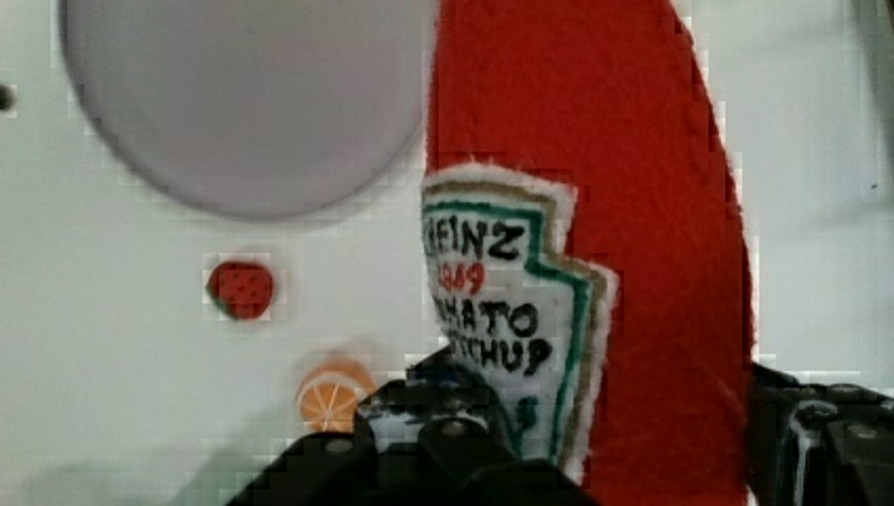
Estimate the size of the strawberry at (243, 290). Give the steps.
Real size ≈ 4.0 cm
Edges: (207, 290), (273, 290)
Size in pixels = 273 − 207 = 66 px
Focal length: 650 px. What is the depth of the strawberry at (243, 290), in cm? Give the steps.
Distance from the camera = focal length × real size ÷ size in pixels = 650 × 4.0 ÷ 66 = 39.4 cm
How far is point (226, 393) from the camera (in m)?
0.407
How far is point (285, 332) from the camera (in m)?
0.414
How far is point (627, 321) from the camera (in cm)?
13.1
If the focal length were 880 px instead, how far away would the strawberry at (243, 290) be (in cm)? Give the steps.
Distance from the camera = focal length × real size ÷ size in pixels = 880 × 4.0 ÷ 66 = 53.3 cm
